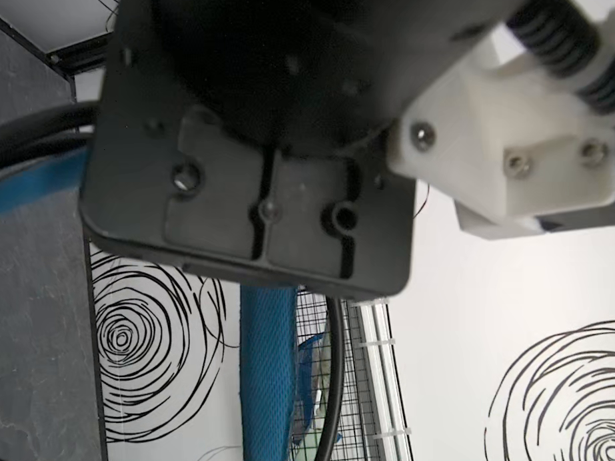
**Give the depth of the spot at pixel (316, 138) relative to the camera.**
0.086 m

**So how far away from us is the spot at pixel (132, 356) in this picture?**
0.676 m

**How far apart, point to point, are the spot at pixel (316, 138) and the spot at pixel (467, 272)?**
0.574 m

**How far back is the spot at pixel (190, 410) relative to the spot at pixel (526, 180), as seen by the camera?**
0.520 m

